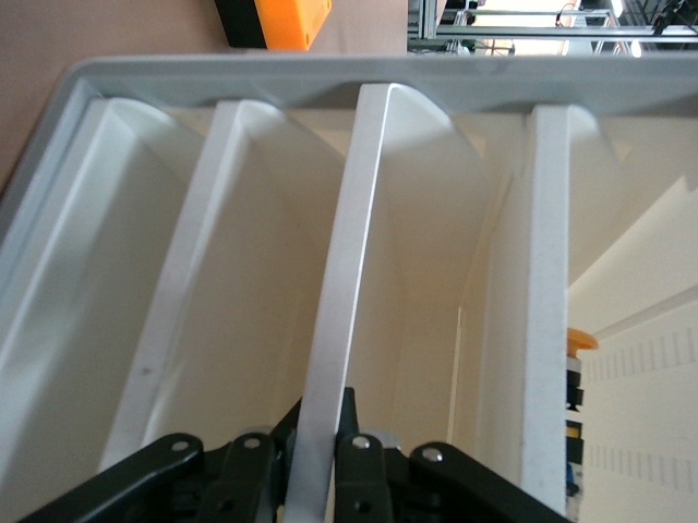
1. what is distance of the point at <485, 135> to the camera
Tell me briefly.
Depth: 17.8 cm.
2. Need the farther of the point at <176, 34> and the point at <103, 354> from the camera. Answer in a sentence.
The more distant is the point at <176, 34>.
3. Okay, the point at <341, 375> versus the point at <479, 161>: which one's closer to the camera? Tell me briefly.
Going with the point at <341, 375>.
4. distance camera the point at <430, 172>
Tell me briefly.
20.6 cm from the camera.
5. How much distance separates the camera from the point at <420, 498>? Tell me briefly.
Roughly 10.5 cm.
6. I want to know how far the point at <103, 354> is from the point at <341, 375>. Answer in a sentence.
They're about 13.9 cm apart.
